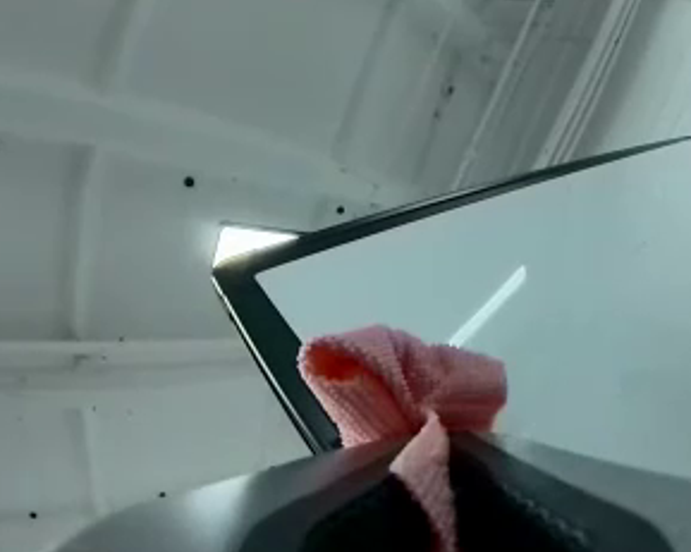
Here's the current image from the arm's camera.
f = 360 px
I'd like the distance from the camera to pixel x=314, y=22. Use centimeters. No need to be exact. Answer in JSON.
Answer: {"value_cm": 186}
Depth-wise, which is further back, the pink cloth at x=400, y=402 or pixel x=335, y=58? Answer in JSON.
Answer: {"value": "pixel x=335, y=58"}
Report the depth value at pixel x=393, y=221. Use centimeters. No need to be exact. Answer in JSON.
Answer: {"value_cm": 26}
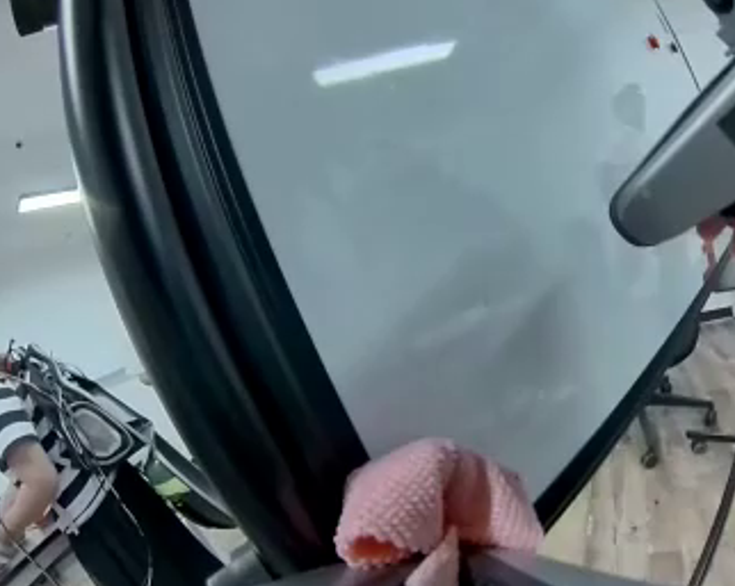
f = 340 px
I'd like the distance from the camera to pixel x=610, y=557. Use centimeters. No need to be exact. Answer in JSON.
Answer: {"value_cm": 70}
Depth-wise, which is further back, pixel x=733, y=343 or pixel x=644, y=498? Answer in JSON.
Answer: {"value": "pixel x=733, y=343"}
Report the depth value at pixel x=674, y=422. Use centimeters. No need to be exact. Answer in JSON.
Answer: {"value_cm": 112}
